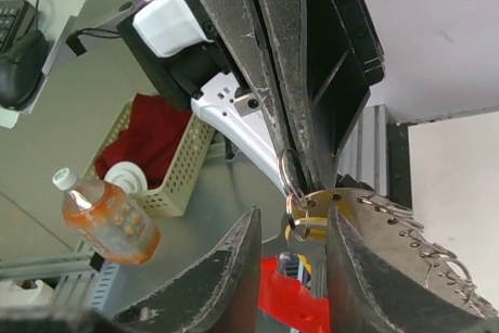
Input: If the camera pans steadily, which direction, left or right, makes the bottle @ (103, 213) drop out of view soonest?
A. right B. left
Output: A. right
Input: If a marble started at the bottle @ (103, 213) and rolled straight toward the right edge of the photo, would it cross the photo's centre line?
A. no B. yes
Output: B. yes
